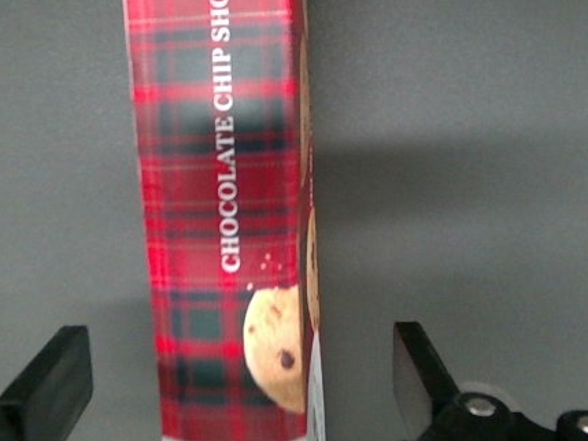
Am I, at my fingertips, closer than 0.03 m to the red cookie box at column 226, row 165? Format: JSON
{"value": false}
